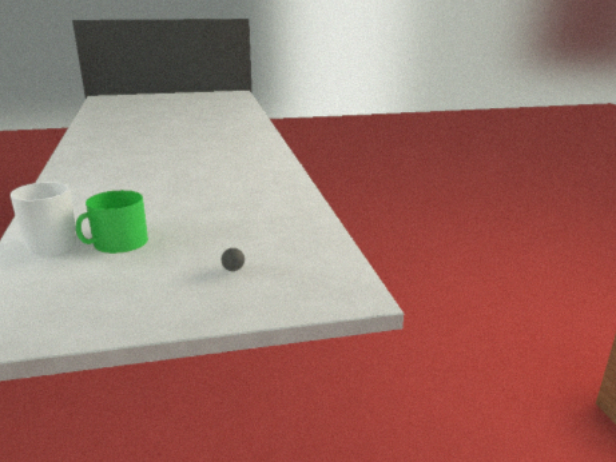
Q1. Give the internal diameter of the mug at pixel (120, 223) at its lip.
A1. 9cm.

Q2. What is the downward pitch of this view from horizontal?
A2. 24°.

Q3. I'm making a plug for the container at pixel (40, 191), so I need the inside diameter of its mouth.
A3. 9cm.

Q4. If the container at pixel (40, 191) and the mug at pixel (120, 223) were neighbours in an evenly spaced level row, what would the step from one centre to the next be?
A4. 12cm.

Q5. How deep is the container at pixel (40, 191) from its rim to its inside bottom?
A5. 10cm.

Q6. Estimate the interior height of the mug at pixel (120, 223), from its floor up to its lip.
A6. 8cm.

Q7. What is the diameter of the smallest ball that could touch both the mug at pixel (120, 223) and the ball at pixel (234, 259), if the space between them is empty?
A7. 18cm.

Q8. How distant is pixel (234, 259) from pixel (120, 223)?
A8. 22cm.

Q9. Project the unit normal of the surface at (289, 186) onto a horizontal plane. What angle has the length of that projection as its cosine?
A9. 90°.

